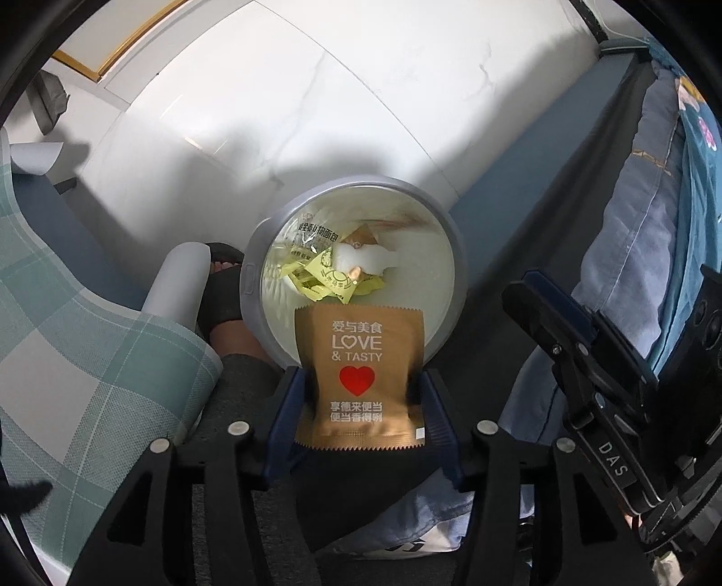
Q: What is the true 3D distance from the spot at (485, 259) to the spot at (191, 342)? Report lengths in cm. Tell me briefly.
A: Best guess: 32.6 cm.
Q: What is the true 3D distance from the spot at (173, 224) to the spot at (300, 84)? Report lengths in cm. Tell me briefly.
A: Best guess: 31.0 cm.
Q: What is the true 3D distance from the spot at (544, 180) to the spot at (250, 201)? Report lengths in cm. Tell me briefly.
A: Best guess: 44.4 cm.
